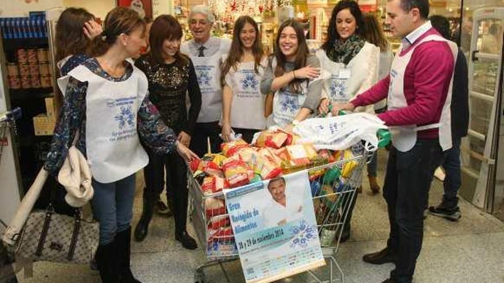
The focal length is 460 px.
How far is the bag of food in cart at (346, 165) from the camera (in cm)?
210.4
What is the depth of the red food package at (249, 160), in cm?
206.4
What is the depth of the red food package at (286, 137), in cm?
221.1
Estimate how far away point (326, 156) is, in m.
2.11
